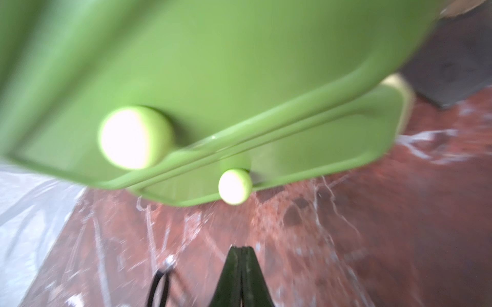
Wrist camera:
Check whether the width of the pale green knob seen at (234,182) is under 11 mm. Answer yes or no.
No
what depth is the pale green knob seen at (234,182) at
Somewhere near 117 mm.
